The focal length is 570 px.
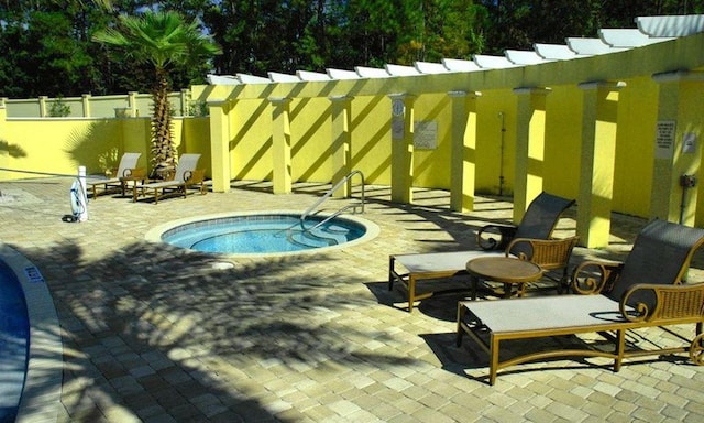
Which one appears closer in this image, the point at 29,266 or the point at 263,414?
the point at 263,414

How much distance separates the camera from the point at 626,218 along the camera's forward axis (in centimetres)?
1277

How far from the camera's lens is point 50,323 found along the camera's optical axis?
243 inches

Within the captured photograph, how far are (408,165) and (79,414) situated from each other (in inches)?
446

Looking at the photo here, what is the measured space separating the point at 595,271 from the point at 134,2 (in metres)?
41.9

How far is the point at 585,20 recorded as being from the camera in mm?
32688

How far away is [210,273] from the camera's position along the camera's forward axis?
27.2 ft

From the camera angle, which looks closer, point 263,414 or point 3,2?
point 263,414

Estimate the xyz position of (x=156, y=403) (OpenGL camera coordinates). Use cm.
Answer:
(-154, -151, -449)

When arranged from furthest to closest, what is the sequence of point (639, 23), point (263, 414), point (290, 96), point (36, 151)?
point (36, 151) > point (290, 96) > point (639, 23) > point (263, 414)

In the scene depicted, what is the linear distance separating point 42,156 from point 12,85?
22558 millimetres

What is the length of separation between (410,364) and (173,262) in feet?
16.6

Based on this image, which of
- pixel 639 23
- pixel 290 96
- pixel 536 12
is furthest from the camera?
pixel 536 12

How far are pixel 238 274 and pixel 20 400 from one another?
393 cm

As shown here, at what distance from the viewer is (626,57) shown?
8648 mm

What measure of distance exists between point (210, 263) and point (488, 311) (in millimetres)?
4974

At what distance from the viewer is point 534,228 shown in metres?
7.35

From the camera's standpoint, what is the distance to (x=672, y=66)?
7.52 metres

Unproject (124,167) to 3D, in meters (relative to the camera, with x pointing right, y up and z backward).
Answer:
(-7.06, 1.35, -17.70)

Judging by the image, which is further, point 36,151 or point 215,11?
point 215,11

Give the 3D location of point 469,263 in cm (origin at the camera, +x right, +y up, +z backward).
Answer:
(133, -59, -647)

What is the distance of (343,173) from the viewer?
634 inches

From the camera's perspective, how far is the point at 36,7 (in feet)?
132
